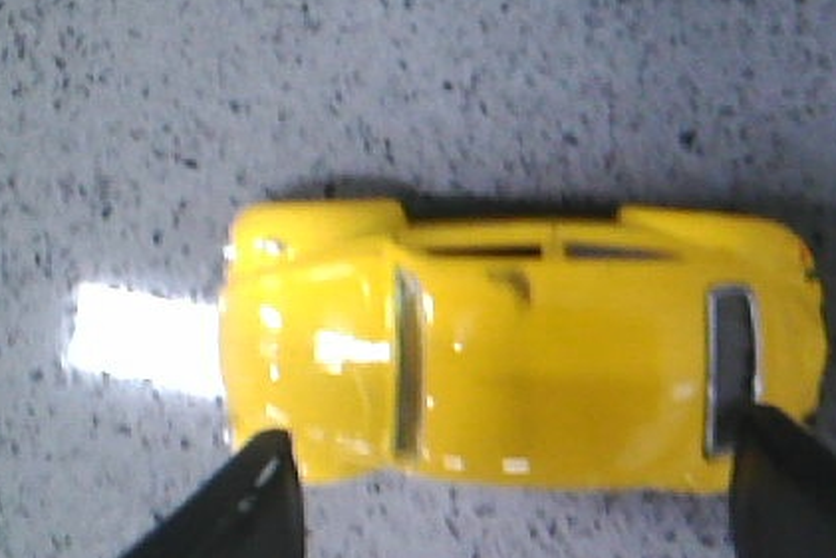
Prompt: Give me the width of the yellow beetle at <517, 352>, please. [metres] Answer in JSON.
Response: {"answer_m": 0.041}

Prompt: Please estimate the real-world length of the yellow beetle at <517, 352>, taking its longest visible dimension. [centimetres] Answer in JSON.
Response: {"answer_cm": 9.8}

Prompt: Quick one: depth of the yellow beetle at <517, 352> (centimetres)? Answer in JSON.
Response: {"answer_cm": 14.6}

